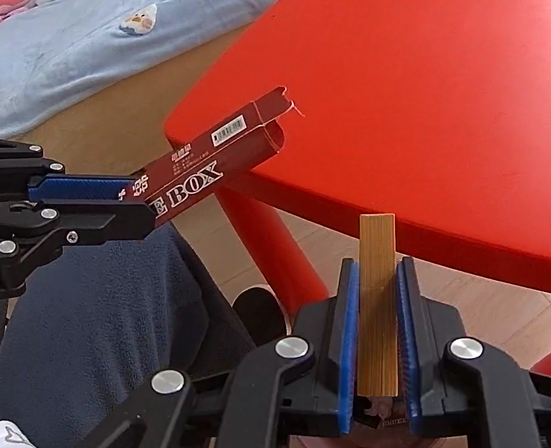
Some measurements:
Q: Length of the straight line joining pixel (324, 203) and the flat tan wooden strip seen at (377, 290)? (in inches) Roughly is fine. Just the number.
A: 7
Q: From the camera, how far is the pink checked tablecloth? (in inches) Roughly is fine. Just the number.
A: Can't see any pink checked tablecloth
Q: Estimate the distance from the camera to pixel (191, 192). (in inches) Roughly is fine. Just the number.
A: 7
